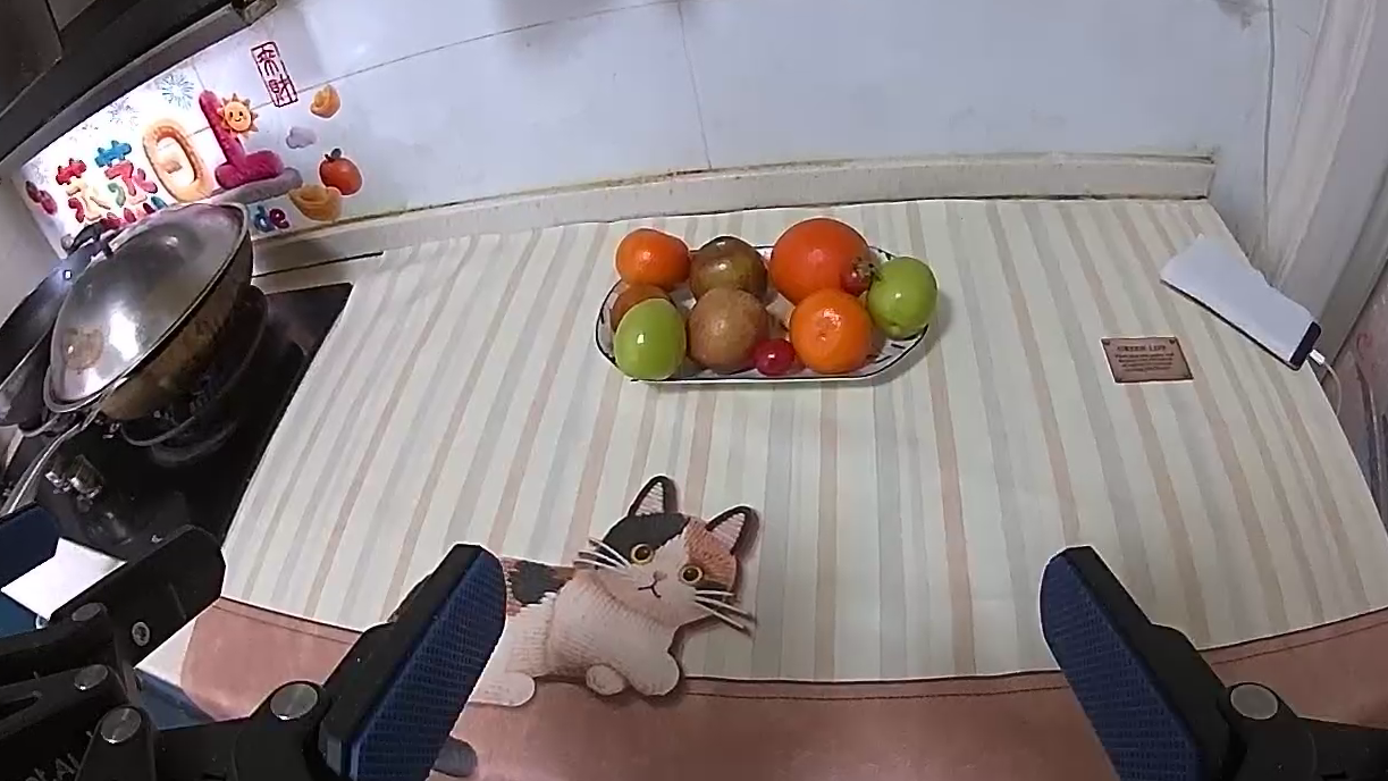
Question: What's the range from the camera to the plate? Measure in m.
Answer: 0.548

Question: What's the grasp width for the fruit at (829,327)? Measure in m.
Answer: 0.061

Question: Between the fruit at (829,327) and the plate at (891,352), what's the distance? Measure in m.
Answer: 0.066

